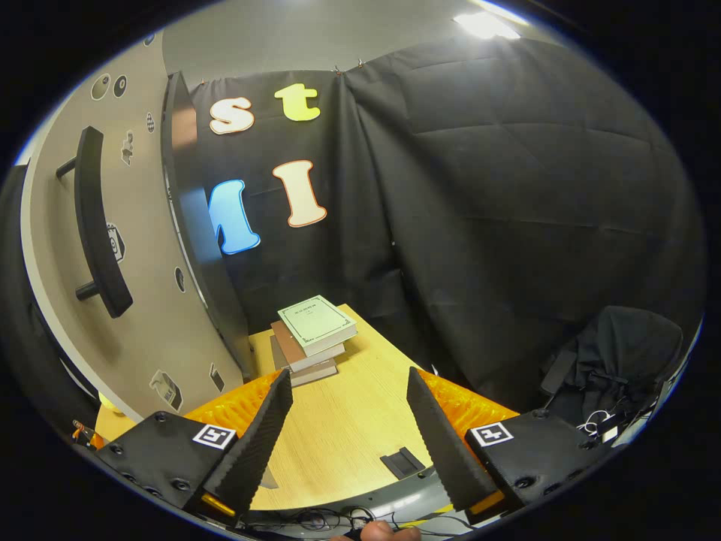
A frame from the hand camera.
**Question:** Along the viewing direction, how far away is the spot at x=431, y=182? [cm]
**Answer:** 76 centimeters

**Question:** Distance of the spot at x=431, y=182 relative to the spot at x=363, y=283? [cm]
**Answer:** 53 centimeters

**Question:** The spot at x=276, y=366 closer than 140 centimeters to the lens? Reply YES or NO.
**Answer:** YES

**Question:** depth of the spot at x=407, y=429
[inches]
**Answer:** 15 inches

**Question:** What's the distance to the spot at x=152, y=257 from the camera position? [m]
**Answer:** 0.21 meters

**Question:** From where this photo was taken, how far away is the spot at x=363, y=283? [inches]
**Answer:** 39 inches

